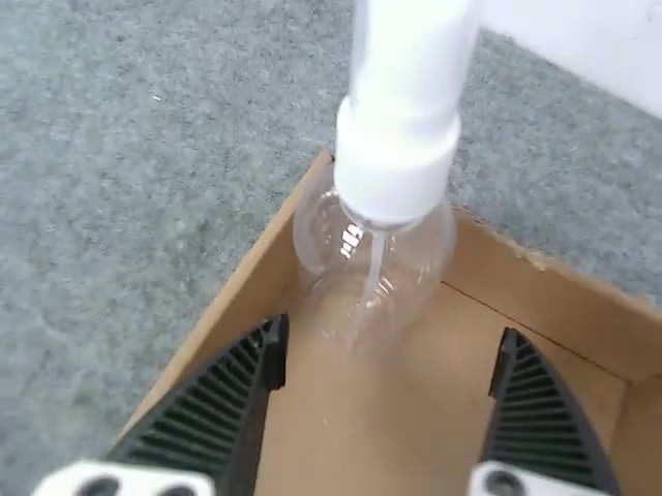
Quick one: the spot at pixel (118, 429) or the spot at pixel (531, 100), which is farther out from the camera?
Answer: spot at pixel (531, 100)
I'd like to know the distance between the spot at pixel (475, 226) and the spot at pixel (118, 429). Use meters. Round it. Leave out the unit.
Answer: 0.15
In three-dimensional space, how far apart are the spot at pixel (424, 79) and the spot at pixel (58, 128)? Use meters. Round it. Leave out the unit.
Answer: 0.21
